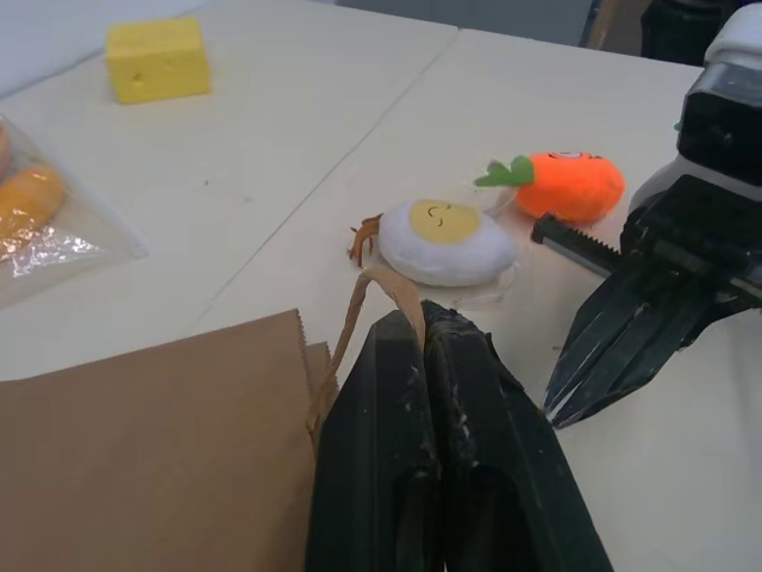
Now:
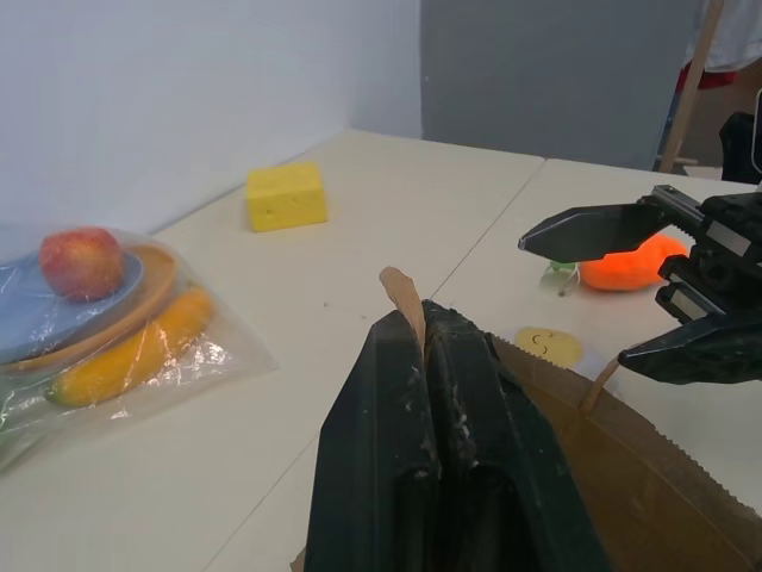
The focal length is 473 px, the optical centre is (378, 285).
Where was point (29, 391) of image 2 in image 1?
out of view
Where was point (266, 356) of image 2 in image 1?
[131, 243]
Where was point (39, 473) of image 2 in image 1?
out of view
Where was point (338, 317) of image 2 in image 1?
[219, 198]
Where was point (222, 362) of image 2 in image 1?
[76, 250]
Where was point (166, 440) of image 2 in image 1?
[3, 340]
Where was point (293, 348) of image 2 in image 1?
[164, 233]
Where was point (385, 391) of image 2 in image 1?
on the gripper
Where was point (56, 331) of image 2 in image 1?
out of view
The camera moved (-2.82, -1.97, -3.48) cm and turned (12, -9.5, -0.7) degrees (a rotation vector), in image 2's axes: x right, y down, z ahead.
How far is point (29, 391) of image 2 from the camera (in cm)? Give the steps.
Match in image 1: out of view, so can't triangulate
Estimated depth ~ 36.0 cm
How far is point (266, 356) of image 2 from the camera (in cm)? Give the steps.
Match in image 1: (131, 243)
Lens distortion: small
Without the rotation = (131, 243) rotated by (-12, 9.5, 0.7) degrees = (223, 340)
Shift in x = 223 - 266 = -43 px
Pixels from centre = 223 - 378 = -155 px
Depth = (focal length * move right - pixels from centre * move ahead) / shift = (473 * (-2.82) - (-155) * (-3.48)) / (-43) = (-1333.86 - 539.4) / (-43) = -1873.26 / (-43) = 43.6 cm
